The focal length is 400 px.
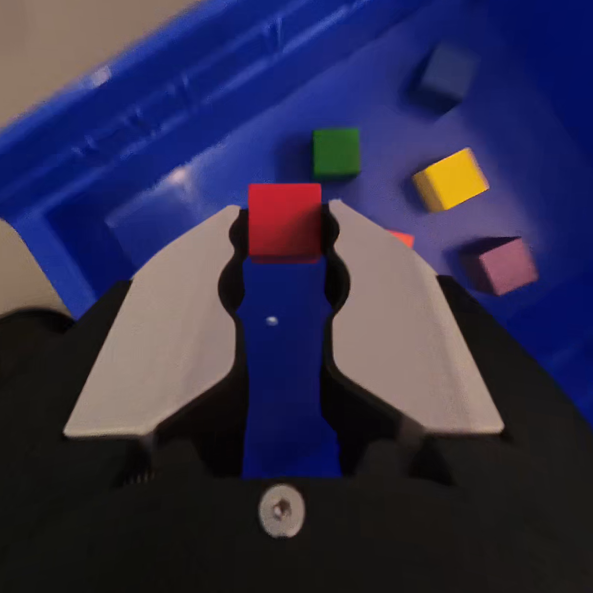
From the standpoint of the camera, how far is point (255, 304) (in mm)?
241

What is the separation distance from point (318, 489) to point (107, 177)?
0.602 ft

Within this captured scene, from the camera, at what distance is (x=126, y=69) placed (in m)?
0.129

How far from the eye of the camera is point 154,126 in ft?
0.562

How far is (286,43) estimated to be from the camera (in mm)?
171

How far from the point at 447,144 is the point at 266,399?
186 mm

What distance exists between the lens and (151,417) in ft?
0.226

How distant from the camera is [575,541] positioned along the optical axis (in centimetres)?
5.7

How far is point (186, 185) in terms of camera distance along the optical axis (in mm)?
229

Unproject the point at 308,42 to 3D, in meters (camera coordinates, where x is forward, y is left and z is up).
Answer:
(0.179, -0.006, 0.126)

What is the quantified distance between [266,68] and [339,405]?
167 millimetres

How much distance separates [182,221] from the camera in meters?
0.233

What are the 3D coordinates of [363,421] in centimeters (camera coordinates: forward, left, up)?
(7.5, -1.1, -2.1)

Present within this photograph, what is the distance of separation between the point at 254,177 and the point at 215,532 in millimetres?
204

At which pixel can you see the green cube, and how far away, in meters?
(335, 151), 0.204 meters

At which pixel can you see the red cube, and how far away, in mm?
[284, 221], 131 mm
